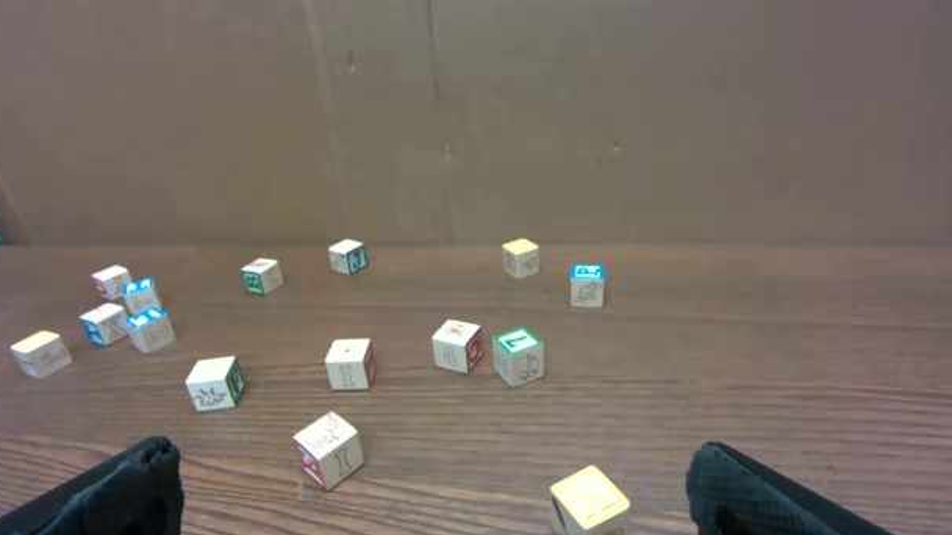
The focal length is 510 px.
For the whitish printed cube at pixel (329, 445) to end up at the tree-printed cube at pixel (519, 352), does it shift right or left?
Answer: right
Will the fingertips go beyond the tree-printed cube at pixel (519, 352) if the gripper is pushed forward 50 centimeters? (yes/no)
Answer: yes
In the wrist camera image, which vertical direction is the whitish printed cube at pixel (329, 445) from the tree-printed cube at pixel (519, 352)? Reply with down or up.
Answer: down
